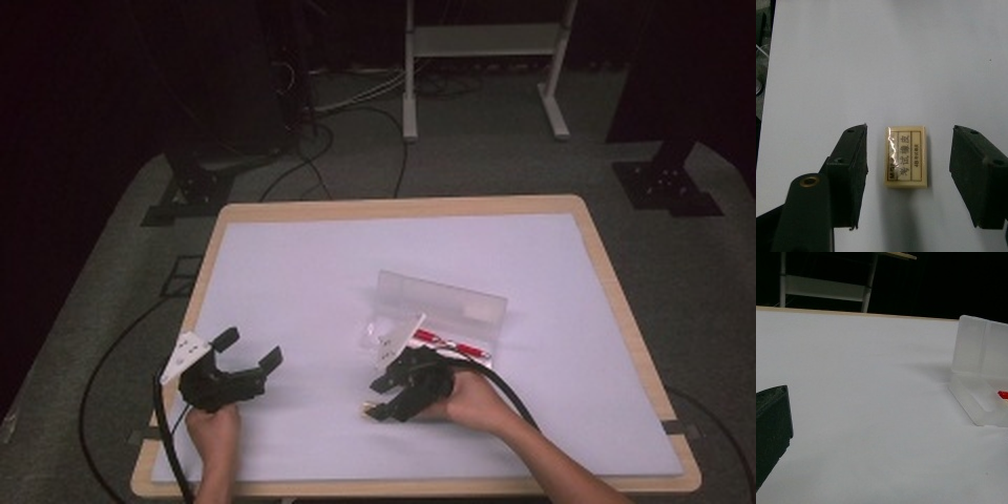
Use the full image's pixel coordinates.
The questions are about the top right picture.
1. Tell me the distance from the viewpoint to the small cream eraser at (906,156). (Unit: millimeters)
Around 122 millimeters.
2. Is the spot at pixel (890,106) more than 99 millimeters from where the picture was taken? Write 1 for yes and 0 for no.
1
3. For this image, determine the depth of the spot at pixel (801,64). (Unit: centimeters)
Around 17.6 centimeters.
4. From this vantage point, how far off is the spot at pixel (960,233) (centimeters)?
Around 11.5 centimeters.
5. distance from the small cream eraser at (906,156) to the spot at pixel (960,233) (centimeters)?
Around 4.7 centimeters.
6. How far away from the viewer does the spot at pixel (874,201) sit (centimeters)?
Around 12.9 centimeters.
